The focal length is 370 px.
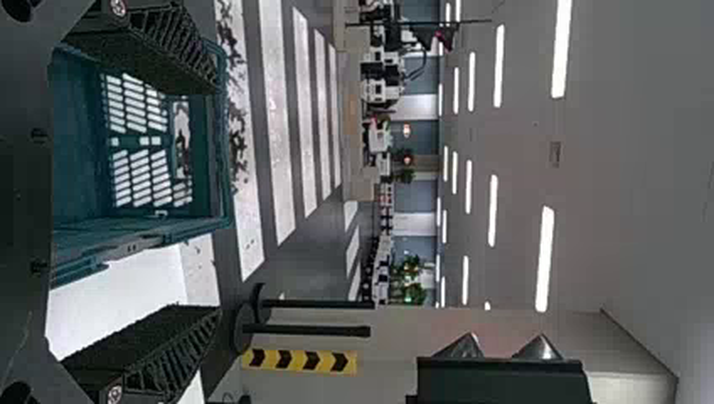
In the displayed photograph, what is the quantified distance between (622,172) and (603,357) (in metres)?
1.319

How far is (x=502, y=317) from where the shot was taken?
2.880 m

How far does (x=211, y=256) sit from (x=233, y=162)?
0.646 m

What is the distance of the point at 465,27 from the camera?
28.392 feet

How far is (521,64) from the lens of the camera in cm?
489.1

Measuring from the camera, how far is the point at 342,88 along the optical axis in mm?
6556

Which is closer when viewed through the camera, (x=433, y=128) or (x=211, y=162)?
(x=211, y=162)

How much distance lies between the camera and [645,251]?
2.403 meters

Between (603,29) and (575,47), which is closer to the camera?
(603,29)

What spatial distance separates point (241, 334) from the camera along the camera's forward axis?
95.20 inches

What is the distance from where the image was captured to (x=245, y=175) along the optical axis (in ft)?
8.450

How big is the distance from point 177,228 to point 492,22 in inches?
279.82

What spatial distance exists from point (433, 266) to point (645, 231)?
458.94 inches

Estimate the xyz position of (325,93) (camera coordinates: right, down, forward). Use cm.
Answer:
(-45.0, -153.5, 523.7)

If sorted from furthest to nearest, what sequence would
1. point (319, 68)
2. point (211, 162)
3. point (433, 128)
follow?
point (433, 128) > point (319, 68) > point (211, 162)

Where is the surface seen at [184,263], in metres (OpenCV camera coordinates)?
(-0.880, 0.323, 1.853)

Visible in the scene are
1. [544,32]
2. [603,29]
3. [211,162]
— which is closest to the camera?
[211,162]

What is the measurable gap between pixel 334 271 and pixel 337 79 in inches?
125.92

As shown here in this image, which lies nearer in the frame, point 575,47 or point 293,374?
point 293,374

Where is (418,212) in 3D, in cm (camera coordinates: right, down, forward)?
(227.9, 47.3, 1362.9)

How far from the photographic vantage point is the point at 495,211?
614.0cm

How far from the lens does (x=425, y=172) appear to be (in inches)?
527.43

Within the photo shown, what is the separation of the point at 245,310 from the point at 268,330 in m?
0.221
